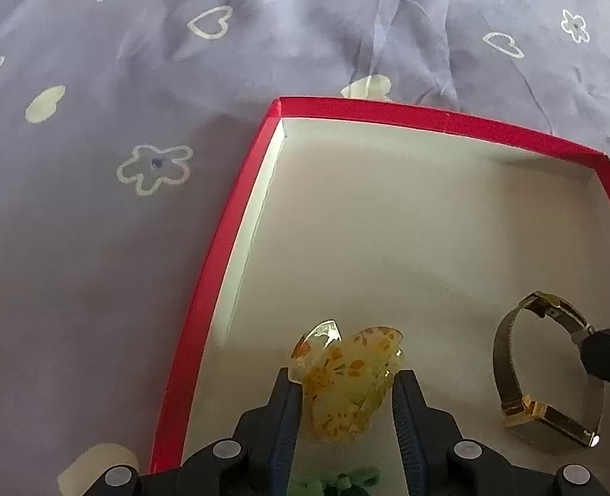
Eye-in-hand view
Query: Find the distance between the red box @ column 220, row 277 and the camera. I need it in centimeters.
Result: Approximately 14.1 centimeters
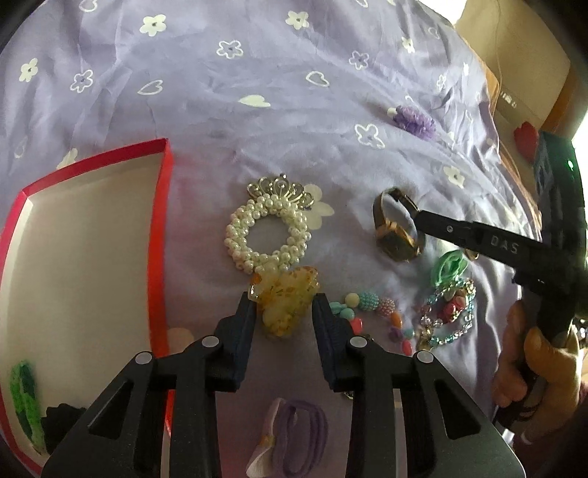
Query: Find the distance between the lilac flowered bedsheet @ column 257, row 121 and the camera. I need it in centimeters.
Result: Approximately 21.0 centimeters
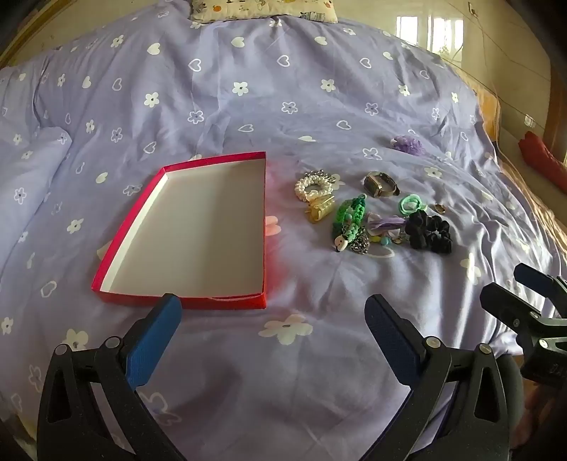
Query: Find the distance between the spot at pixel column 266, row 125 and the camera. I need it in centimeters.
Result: Approximately 47.4 centimeters
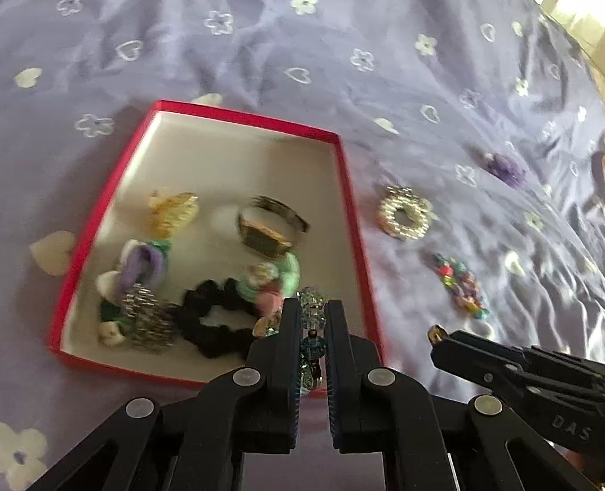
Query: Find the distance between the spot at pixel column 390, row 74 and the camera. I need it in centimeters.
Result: Approximately 53.9 centimeters
